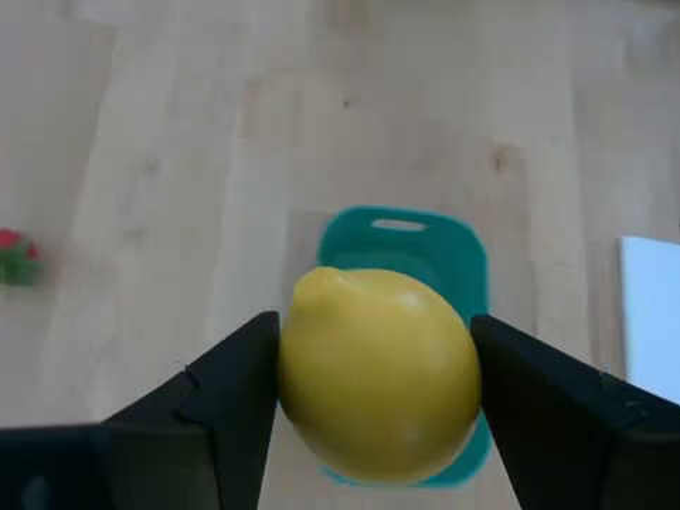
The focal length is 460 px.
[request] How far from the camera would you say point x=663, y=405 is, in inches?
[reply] roughly 2.5 in
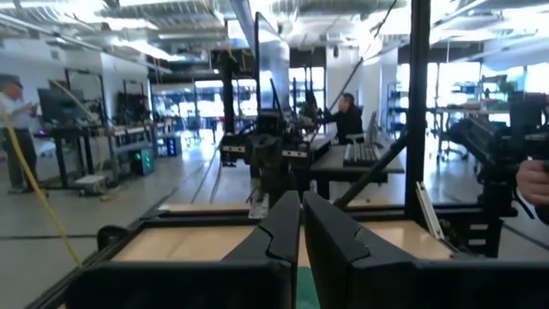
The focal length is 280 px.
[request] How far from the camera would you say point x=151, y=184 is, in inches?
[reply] roughly 164.0 in
